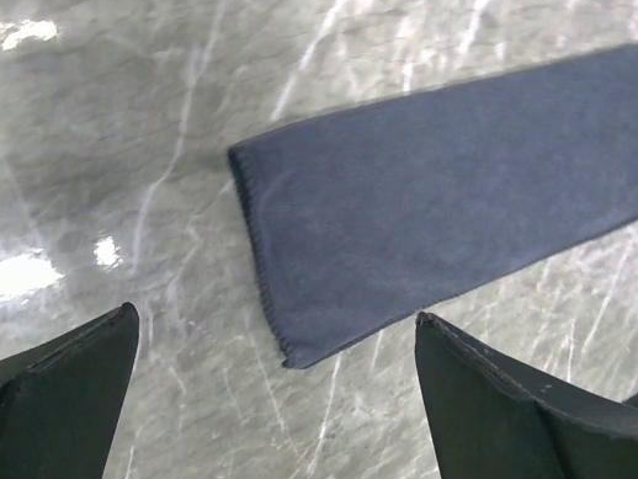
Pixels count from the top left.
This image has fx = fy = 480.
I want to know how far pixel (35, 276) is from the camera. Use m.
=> Approximately 0.211 m.
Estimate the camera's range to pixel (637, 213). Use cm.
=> Approximately 43.6 cm.
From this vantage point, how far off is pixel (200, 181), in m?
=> Approximately 0.236 m.
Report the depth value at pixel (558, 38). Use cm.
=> Approximately 32.6 cm.
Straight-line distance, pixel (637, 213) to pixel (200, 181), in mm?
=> Approximately 393 mm.
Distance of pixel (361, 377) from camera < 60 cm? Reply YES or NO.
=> YES.
